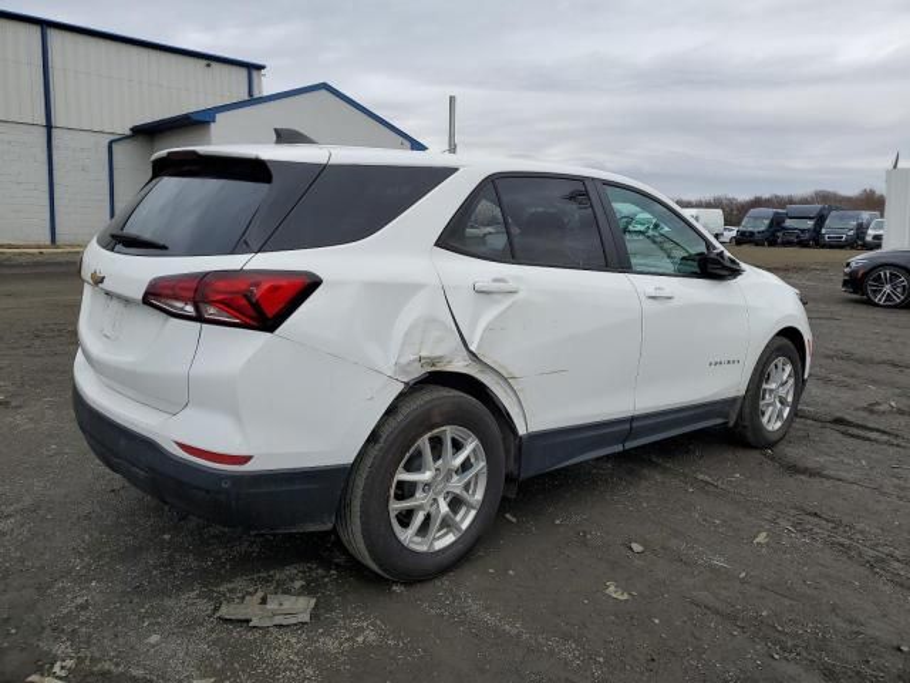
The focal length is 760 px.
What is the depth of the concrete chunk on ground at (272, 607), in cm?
295.1
